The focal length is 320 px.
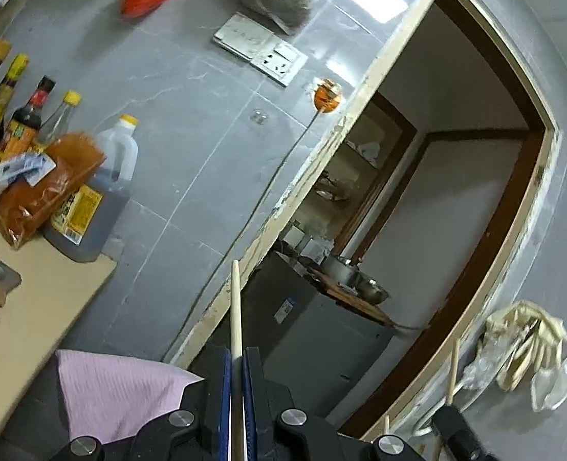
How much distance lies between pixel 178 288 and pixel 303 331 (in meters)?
0.626

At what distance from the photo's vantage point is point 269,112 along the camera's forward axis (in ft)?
1.902

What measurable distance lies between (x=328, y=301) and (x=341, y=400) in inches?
21.26

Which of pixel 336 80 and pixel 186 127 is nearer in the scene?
pixel 186 127

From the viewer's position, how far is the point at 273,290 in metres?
1.321

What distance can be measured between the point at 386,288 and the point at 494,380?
2.715ft

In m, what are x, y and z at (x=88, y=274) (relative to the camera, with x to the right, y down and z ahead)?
(-0.311, 0.064, 0.433)

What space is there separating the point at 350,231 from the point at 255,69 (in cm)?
157.9

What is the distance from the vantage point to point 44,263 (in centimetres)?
36.7

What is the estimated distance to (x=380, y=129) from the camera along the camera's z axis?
212.6cm

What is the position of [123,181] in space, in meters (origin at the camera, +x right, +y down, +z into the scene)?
(-0.253, -0.087, 0.459)

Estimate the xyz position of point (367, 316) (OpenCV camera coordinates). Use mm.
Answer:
(345, 332, 1204)

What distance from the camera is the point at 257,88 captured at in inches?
22.20

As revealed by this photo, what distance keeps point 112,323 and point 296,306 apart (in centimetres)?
70.2

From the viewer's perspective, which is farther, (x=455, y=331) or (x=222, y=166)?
(x=455, y=331)

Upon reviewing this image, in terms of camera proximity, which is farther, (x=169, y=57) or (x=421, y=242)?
(x=421, y=242)

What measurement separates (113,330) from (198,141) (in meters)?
0.423

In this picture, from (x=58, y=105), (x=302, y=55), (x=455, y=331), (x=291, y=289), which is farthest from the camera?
(x=291, y=289)

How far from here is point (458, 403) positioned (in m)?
0.788

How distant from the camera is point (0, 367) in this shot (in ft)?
0.563

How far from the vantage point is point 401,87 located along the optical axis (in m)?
1.902

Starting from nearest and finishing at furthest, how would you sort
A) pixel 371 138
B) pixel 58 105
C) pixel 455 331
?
pixel 58 105 → pixel 455 331 → pixel 371 138

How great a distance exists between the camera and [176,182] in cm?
55.6
